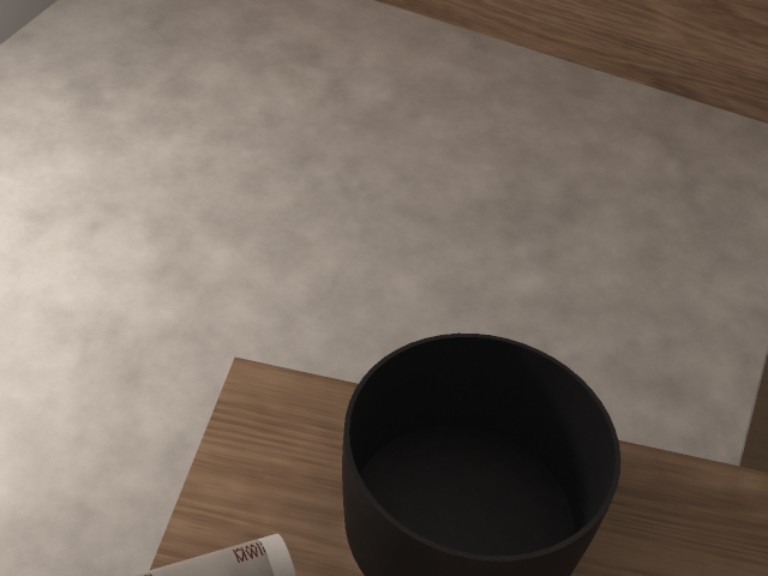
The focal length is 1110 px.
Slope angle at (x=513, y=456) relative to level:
0 deg
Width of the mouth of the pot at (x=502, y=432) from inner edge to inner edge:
19 cm
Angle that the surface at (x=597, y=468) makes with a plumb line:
3 deg
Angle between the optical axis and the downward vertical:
44 deg
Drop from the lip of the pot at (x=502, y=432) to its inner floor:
11 cm
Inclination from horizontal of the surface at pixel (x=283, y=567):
15 deg
